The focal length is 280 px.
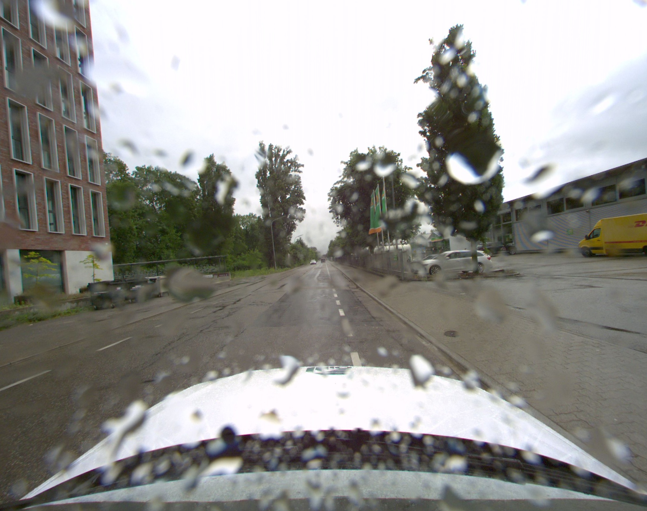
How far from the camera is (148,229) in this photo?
164 ft

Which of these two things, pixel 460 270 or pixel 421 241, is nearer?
pixel 460 270

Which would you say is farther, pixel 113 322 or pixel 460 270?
pixel 460 270

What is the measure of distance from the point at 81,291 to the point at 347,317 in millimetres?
15381

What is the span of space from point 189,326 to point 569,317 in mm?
8620

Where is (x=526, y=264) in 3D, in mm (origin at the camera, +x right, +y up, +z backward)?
(14912, -657, -20390)

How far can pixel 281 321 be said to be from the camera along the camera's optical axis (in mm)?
6951

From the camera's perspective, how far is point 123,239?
4113 centimetres

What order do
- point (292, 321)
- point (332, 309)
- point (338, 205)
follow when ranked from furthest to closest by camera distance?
point (338, 205), point (332, 309), point (292, 321)

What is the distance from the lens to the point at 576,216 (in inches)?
1072

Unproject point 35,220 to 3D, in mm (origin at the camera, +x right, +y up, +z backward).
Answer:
(-14748, 1773, -14450)

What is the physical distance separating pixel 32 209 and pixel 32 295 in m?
5.12

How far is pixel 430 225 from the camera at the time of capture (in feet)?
53.7

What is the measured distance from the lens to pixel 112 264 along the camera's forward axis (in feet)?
62.4

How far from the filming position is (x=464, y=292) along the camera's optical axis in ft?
31.0

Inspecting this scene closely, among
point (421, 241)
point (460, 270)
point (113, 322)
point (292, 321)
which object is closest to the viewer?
point (292, 321)

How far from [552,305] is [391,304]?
414 centimetres

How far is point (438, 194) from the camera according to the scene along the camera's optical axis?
1627cm

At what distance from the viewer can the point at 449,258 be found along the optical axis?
55.0 feet

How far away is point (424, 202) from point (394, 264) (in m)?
4.12

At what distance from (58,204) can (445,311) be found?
20434mm

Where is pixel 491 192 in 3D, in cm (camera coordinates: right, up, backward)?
(847, 314, -1404)

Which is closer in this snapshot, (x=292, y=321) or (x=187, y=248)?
(x=292, y=321)
